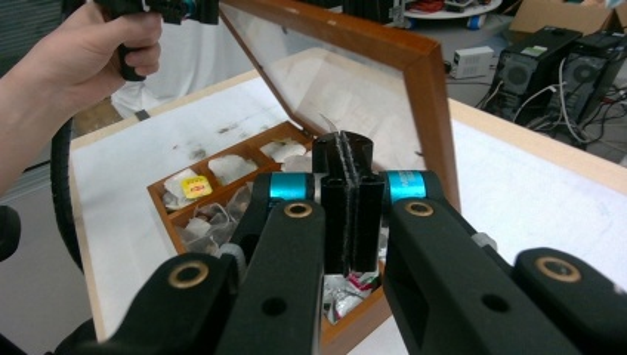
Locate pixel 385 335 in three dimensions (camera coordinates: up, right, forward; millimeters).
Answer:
(-131, 60, 266)

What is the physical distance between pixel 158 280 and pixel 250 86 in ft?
2.054

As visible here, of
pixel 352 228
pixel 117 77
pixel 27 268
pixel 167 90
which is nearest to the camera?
pixel 352 228

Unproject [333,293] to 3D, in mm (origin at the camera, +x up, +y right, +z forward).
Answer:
(-90, 15, 246)

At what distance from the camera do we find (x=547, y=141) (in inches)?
17.75

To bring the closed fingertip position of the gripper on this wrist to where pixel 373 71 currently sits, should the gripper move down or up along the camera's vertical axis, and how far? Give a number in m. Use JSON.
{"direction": "up", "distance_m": 0.063}

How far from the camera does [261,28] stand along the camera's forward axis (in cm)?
25.9

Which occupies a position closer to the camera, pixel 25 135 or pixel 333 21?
pixel 333 21

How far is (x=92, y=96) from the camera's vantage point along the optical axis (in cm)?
31.5

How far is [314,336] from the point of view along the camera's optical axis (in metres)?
0.045

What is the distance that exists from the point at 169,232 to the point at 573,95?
1832mm

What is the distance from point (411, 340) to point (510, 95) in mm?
1751

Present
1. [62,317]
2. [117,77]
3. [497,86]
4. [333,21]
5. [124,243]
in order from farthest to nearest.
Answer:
[497,86], [62,317], [124,243], [117,77], [333,21]

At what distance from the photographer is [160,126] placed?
0.559 meters

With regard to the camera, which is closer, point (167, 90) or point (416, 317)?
point (416, 317)

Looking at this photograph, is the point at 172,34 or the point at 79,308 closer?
the point at 79,308

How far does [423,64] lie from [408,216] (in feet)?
0.293

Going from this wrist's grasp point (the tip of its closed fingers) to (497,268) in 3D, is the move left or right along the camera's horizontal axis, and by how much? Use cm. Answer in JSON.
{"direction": "right", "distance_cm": 2.3}

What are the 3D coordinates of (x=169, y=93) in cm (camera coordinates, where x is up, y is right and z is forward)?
(45.0, -78.2, 173.8)

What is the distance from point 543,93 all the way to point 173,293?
1859 mm

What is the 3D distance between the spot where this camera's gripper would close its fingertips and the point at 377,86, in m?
0.093

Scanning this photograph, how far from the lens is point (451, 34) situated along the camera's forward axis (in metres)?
2.578

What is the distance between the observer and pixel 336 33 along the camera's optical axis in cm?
17.2

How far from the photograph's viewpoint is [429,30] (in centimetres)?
268.3

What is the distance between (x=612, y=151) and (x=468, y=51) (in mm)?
922

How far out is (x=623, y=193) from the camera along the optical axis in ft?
1.185

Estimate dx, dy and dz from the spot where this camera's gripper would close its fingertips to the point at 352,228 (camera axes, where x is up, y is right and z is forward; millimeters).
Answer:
(-8, 2, -20)
